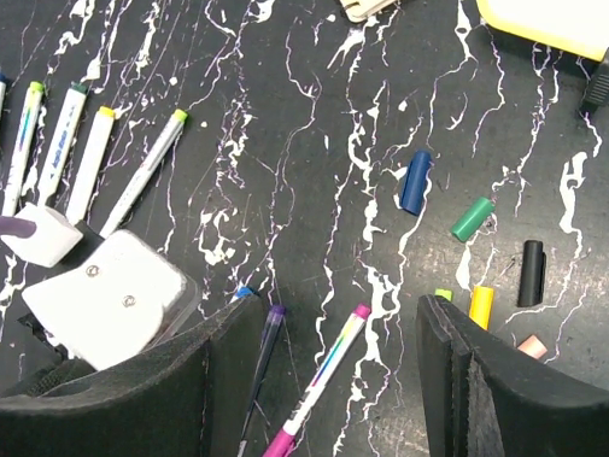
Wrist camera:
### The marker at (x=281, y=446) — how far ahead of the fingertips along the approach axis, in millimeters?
18 millimeters

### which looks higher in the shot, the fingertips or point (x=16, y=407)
the fingertips

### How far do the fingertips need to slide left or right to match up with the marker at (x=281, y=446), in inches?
left by 1.8 inches

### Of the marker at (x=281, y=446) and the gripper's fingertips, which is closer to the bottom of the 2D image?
the marker at (x=281, y=446)

